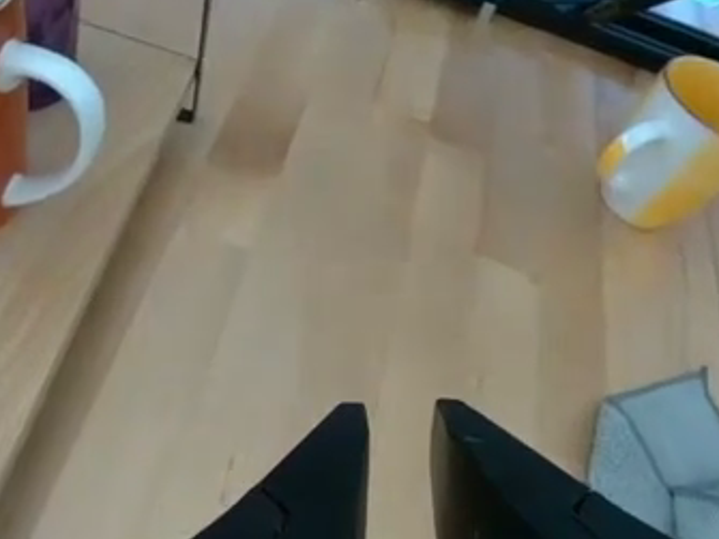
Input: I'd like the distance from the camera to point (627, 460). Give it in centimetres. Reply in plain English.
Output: From the viewpoint of this photo, point (627, 460) is 39 cm away.
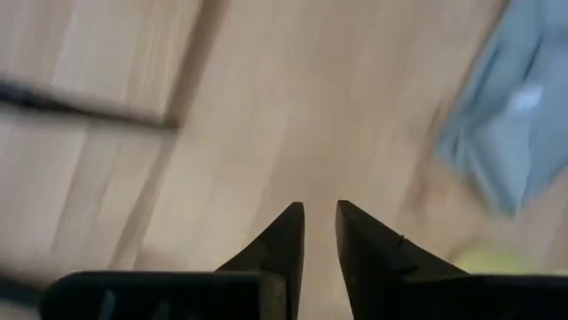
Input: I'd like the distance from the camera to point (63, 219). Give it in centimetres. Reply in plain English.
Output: From the viewpoint of this photo, point (63, 219) is 26 cm away.
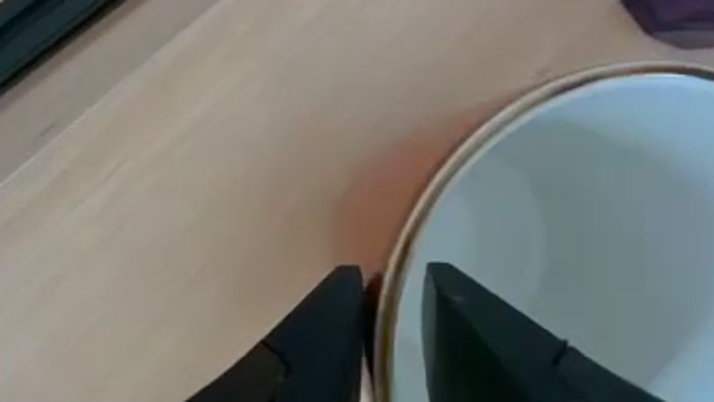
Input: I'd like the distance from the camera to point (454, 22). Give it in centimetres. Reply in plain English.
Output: From the viewpoint of this photo, point (454, 22) is 22 cm away.
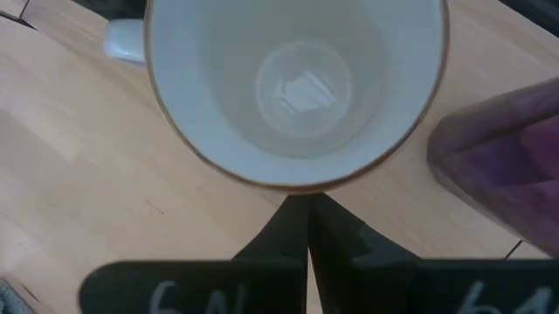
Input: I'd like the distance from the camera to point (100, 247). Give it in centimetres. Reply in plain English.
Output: From the viewpoint of this photo, point (100, 247) is 28 cm away.
